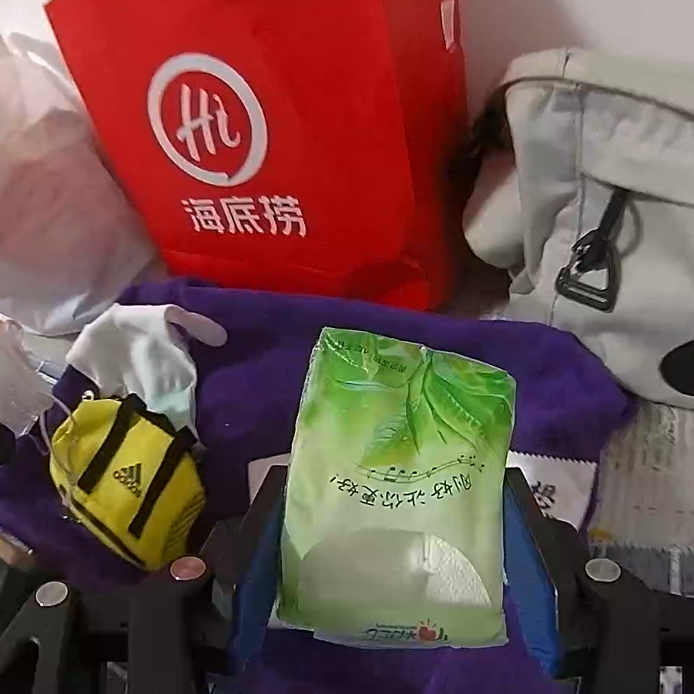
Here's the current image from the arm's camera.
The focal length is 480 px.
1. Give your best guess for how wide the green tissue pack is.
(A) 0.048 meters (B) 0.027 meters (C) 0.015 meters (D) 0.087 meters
A
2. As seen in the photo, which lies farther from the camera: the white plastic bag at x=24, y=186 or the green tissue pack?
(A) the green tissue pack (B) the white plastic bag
B
